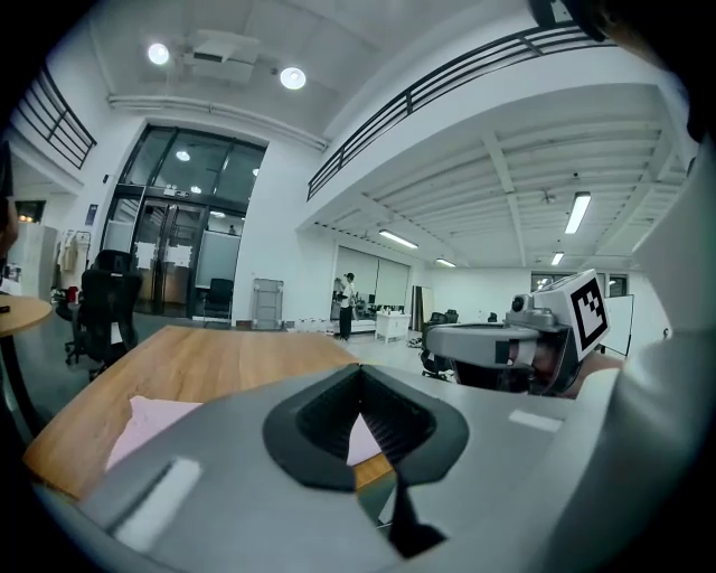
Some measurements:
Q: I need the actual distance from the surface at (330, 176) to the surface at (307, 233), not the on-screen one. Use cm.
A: 155.0cm.
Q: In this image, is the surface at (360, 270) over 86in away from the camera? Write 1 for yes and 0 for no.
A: 1
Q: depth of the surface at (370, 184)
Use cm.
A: 193.0cm.
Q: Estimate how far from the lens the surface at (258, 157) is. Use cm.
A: 345.2cm.
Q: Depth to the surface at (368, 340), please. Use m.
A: 4.493m.
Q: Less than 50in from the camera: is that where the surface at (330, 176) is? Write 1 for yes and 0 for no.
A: 0
